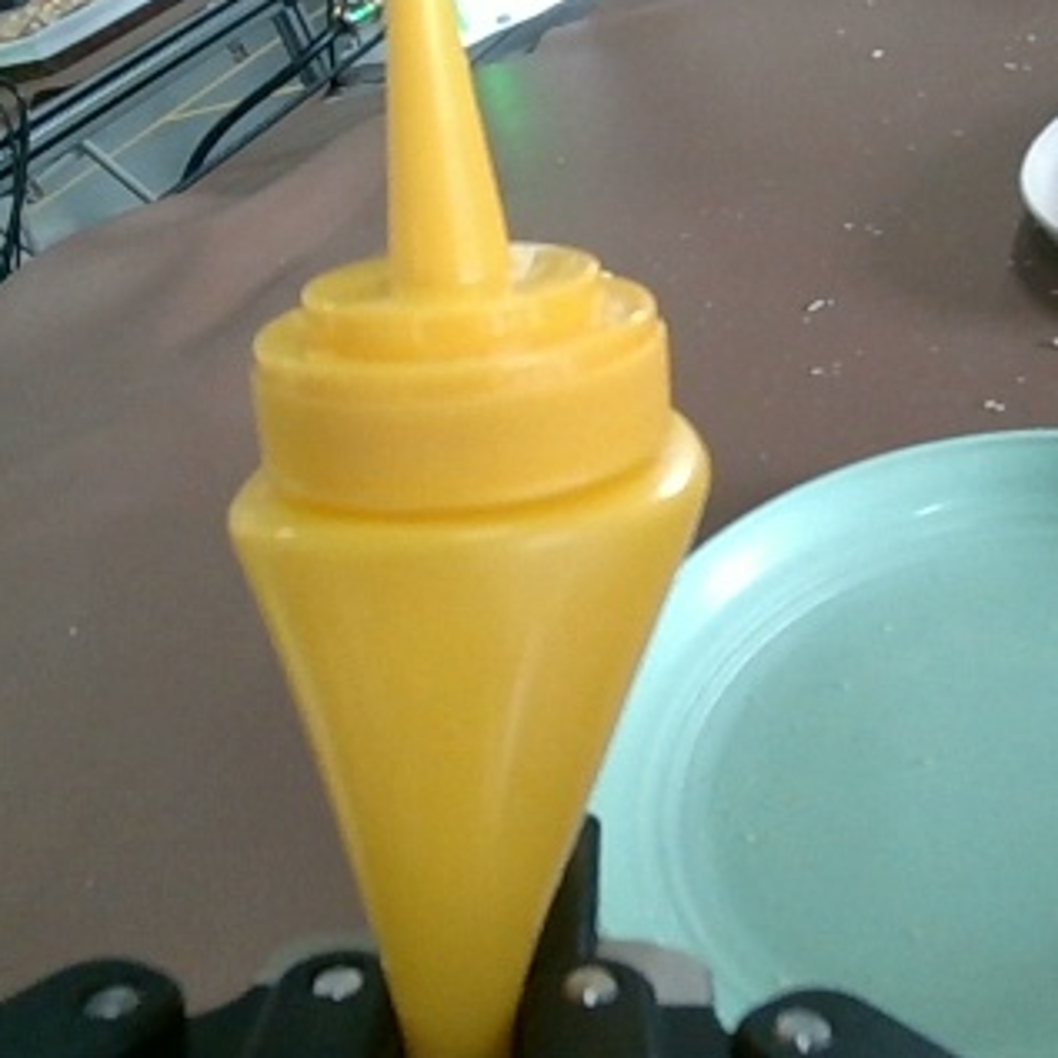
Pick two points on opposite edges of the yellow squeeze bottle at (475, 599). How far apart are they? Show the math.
Actual size ≈ 3.7 cm
Edge pixels: (232, 534), (641, 644)
Apparent size = √((641 − 232)² + (644 − 534)²) = 424 px
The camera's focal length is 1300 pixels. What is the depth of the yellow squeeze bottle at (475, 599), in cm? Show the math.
Depth = focal length × actual size / apparent size = 1300 × 3.7 / 424 = 11.3 cm
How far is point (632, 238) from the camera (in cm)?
64.1
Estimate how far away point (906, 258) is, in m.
0.532
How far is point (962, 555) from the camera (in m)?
0.360
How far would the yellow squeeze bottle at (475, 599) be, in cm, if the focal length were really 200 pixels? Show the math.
Depth = focal length × actual size / apparent size = 200 × 3.7 / 424 = 1.7 cm
